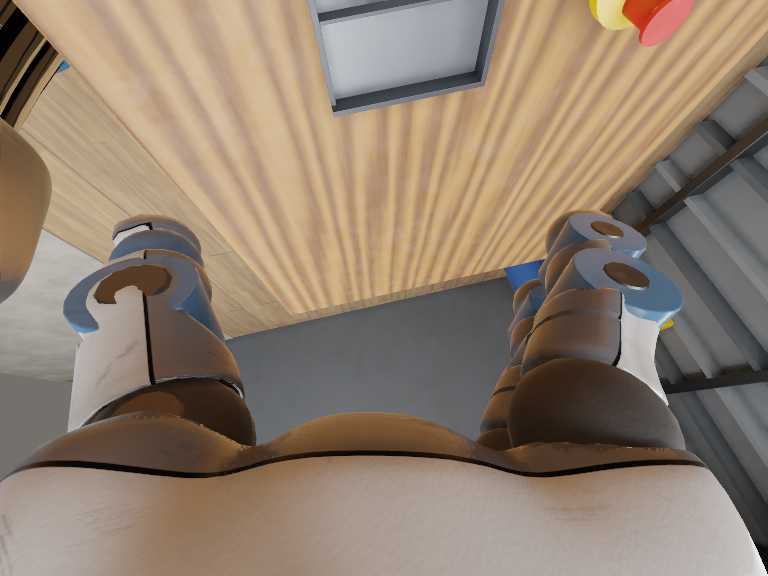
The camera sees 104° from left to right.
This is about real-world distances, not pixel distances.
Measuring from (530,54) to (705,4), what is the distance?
0.280m

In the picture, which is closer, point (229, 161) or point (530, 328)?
point (530, 328)

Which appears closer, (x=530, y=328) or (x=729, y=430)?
(x=530, y=328)

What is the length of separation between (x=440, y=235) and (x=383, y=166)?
34.1 cm

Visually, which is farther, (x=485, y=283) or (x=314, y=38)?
(x=485, y=283)

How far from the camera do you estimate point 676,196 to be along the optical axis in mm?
2109

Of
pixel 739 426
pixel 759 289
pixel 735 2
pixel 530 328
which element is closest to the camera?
pixel 530 328

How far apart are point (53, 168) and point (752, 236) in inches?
147.46

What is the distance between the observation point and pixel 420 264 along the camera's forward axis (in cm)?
103.1

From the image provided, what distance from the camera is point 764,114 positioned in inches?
66.66

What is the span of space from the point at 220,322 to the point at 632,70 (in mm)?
3311

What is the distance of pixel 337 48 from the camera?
0.406m

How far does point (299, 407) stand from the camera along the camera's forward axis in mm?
3092

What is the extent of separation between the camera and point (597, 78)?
0.545 meters

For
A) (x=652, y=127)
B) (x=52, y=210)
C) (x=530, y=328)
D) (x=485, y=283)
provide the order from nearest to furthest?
(x=530, y=328)
(x=652, y=127)
(x=52, y=210)
(x=485, y=283)

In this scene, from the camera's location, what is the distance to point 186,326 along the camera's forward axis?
2.58 inches

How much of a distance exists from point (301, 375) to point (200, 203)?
9.530 feet

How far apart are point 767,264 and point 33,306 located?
4769 millimetres

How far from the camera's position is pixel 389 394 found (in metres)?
3.122

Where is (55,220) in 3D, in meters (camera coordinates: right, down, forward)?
(-1.676, -0.344, 1.539)

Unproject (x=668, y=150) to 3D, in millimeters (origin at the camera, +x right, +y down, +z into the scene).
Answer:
(2057, -994, 2181)

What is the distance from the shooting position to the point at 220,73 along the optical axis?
0.406 metres

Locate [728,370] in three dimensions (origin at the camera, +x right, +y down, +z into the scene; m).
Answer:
(2.447, 0.586, 2.143)
